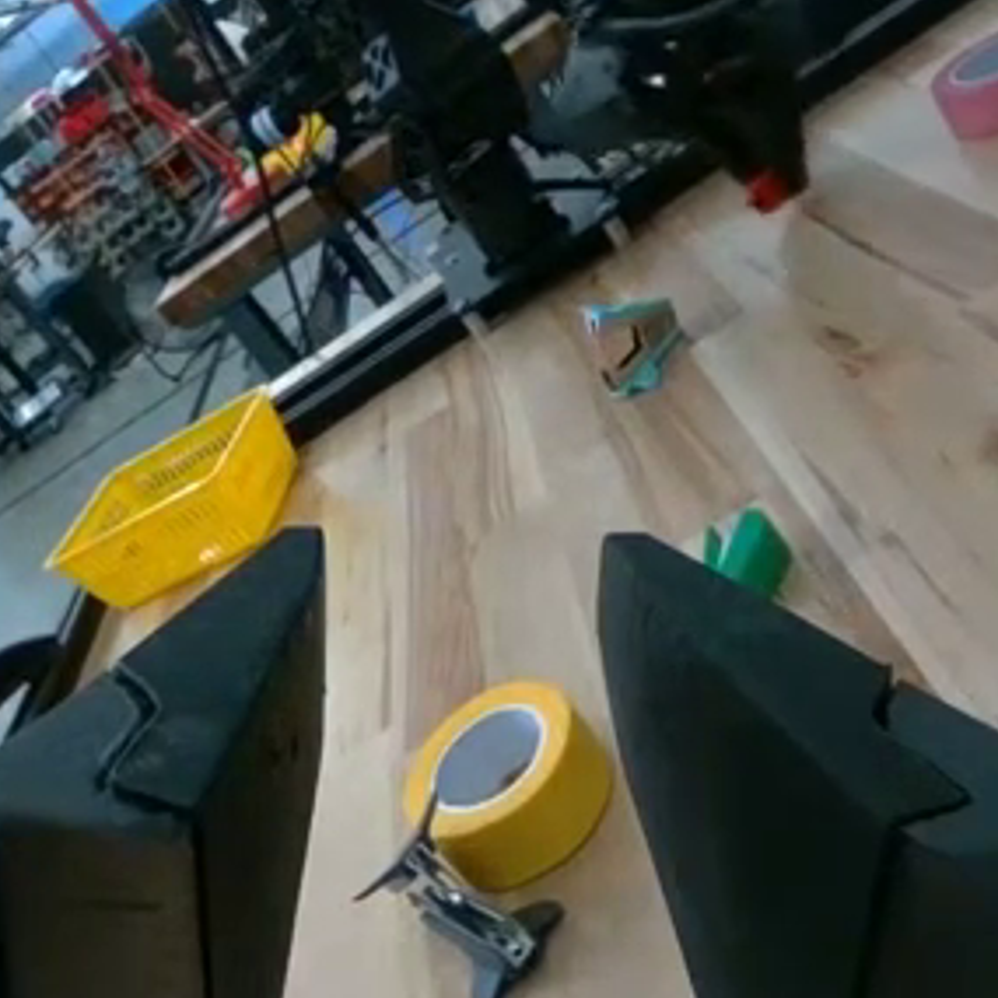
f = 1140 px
the yellow tape roll - width (millimeters) = 56
